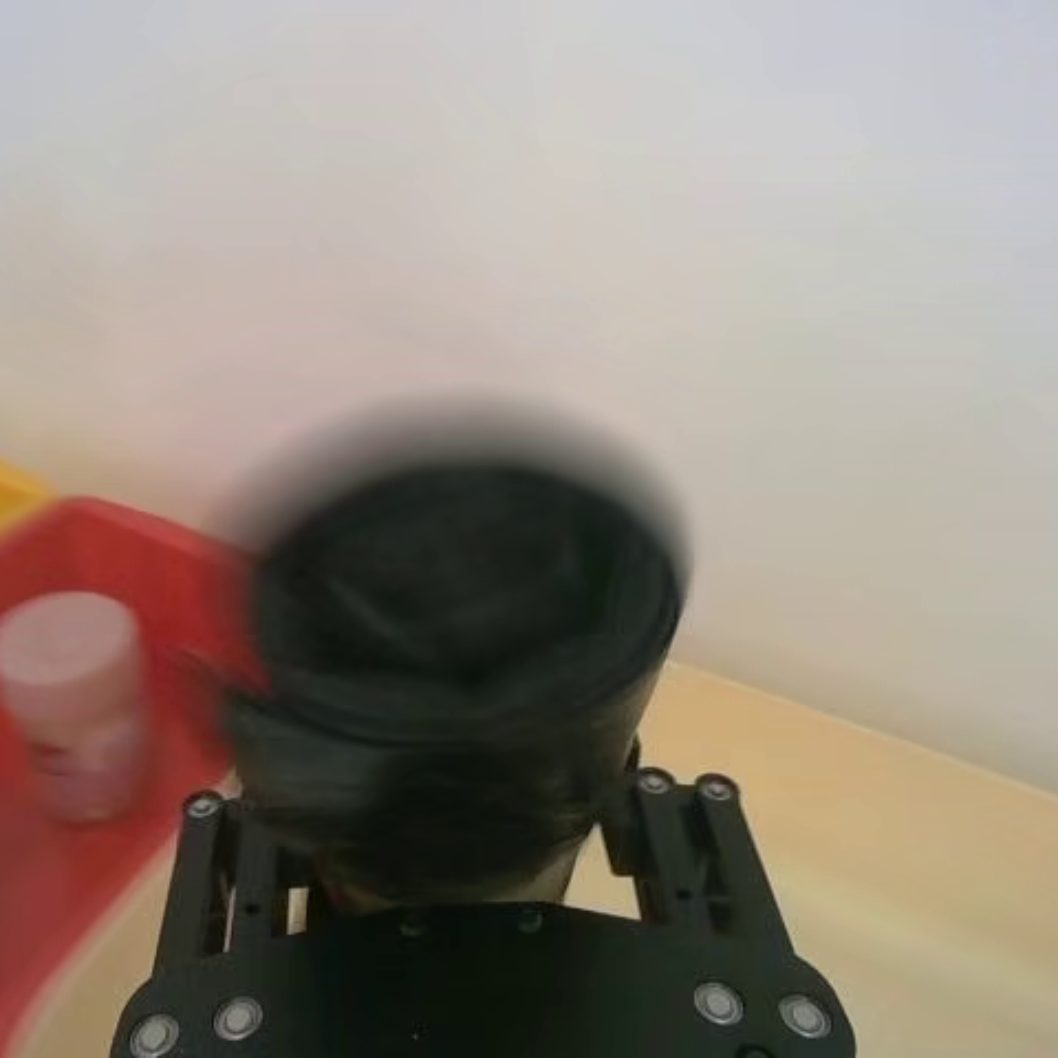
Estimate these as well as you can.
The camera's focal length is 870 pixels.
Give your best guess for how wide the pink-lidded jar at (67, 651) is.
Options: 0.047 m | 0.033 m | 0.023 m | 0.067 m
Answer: 0.047 m
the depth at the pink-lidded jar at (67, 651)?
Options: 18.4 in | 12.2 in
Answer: 12.2 in
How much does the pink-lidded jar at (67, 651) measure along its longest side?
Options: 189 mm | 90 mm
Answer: 90 mm
